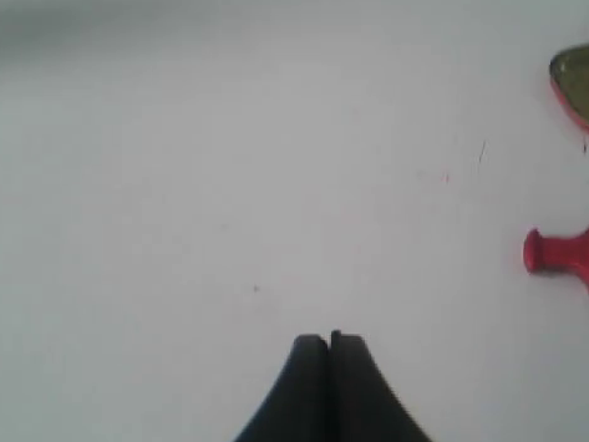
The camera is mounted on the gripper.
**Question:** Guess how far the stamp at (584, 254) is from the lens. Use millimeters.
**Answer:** 336

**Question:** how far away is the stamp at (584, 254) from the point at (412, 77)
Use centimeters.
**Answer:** 19

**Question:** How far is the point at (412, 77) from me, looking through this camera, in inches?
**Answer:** 18

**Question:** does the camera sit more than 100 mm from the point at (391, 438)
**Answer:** no

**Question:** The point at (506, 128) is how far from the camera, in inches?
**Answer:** 16

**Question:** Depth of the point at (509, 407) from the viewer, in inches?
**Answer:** 12

